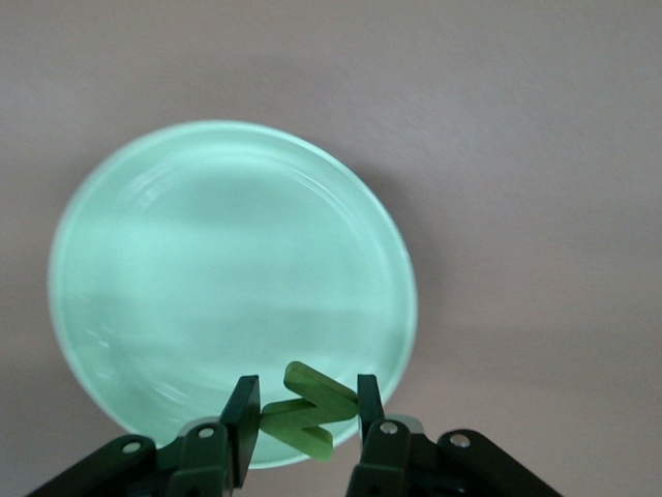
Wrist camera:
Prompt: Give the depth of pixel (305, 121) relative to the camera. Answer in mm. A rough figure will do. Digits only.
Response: 218

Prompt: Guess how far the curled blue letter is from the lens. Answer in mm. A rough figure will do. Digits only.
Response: no curled blue letter in this image

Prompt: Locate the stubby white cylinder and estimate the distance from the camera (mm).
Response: not in view

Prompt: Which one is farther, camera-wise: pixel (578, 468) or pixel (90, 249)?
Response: pixel (578, 468)

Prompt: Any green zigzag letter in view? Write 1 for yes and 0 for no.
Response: 1

